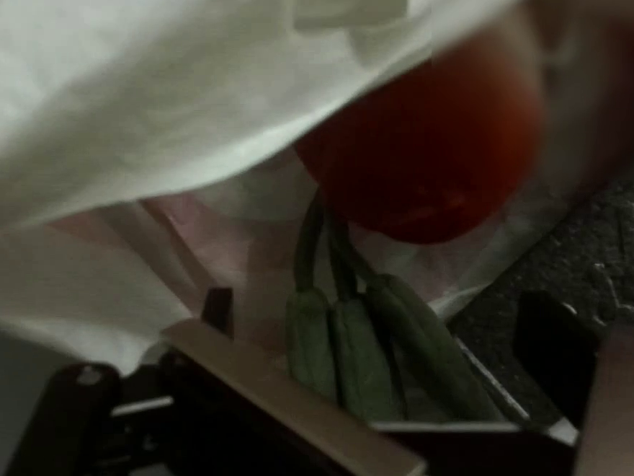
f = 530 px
Q: Do you think pixel <595, 21> or the beetroot plushy located at <441, 152> is closer to the camera? Answer in a sentence.
A: Measured from the camera, the closer of pixel <595, 21> and the beetroot plushy located at <441, 152> is the beetroot plushy located at <441, 152>.
Q: What is the depth value of pixel <492, 258>? Tell me briefly.
A: Measured from the camera, pixel <492, 258> is 23.1 centimetres away.
Q: Tell me the distance between the camera and pixel <321, 164>. Tell me briefly.
A: The picture puts pixel <321, 164> at a depth of 16.1 centimetres.
Q: what's the real distance the beetroot plushy located at <441, 152> to pixel <243, 390>
Answer in a sentence.
A: The beetroot plushy located at <441, 152> and pixel <243, 390> sit about 8.4 centimetres from each other.
